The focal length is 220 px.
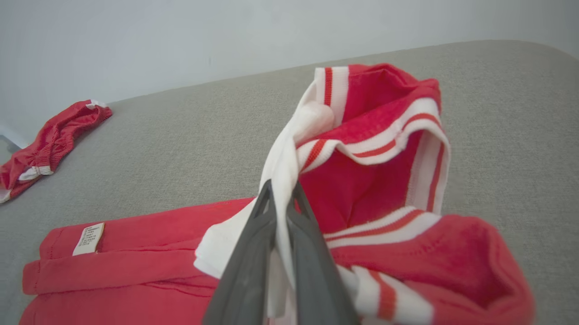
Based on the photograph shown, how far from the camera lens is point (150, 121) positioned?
34.8 cm

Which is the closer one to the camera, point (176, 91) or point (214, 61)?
point (176, 91)

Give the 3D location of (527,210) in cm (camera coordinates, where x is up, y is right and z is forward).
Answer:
(-2.0, 15.4, 13.6)

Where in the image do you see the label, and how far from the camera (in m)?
(88,239), 0.210 m

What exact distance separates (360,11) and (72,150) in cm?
57.3

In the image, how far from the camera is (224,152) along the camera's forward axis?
0.801ft

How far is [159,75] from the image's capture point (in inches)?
22.90

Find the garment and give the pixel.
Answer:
(371, 180)

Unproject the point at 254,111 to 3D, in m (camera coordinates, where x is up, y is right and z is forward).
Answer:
(0.086, -0.044, 0.281)

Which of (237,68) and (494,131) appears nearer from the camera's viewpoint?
(494,131)

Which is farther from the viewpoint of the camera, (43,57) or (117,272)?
(43,57)

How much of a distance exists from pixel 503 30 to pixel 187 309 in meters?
0.637

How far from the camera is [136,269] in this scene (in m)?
0.175

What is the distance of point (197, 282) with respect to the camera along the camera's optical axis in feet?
0.528

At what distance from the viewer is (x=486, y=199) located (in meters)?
0.148

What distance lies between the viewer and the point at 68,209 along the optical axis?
26.5cm

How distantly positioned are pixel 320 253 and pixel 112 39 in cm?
74.1

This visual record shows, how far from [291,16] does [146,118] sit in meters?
0.337

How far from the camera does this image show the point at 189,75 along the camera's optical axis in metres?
0.567
